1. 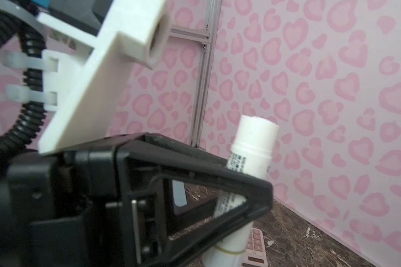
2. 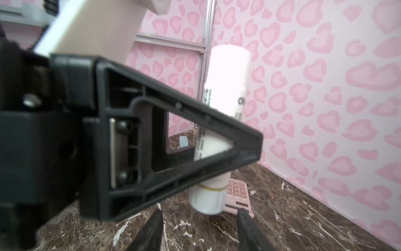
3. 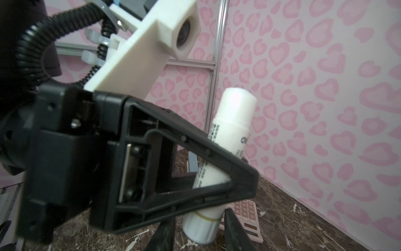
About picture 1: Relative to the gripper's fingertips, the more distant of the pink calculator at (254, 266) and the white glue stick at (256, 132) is the pink calculator.
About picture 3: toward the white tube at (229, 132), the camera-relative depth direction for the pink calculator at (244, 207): closer
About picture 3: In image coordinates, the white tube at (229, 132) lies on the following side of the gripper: right.
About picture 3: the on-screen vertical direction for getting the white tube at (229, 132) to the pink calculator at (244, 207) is down
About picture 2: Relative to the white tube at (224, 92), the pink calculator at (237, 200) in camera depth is farther.
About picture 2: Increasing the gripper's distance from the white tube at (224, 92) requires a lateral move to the left.
